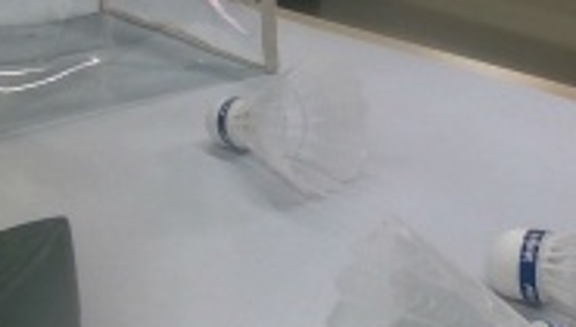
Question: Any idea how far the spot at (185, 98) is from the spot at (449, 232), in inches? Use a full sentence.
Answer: A straight line from the spot at (185, 98) to the spot at (449, 232) would be 7.8 inches long.

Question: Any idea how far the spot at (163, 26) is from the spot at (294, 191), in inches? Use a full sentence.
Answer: A straight line from the spot at (163, 26) to the spot at (294, 191) would be 10.6 inches long.

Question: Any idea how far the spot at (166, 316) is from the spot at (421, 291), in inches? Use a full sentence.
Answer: A straight line from the spot at (166, 316) to the spot at (421, 291) would be 4.0 inches long.

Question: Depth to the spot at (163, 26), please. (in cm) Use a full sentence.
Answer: The distance between the lens and the spot at (163, 26) is 53.3 centimeters.

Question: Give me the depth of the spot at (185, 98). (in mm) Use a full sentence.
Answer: The spot at (185, 98) lies at roughly 417 millimeters from the camera.

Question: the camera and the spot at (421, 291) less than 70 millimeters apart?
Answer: No.

